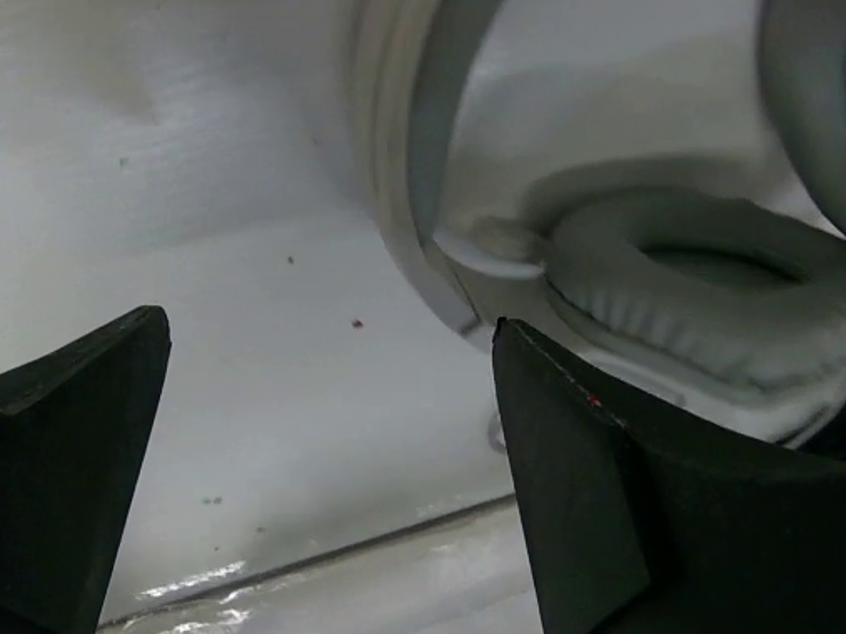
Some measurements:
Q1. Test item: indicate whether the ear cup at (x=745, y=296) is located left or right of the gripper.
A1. right

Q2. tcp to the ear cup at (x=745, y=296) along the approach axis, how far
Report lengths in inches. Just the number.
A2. 1.0

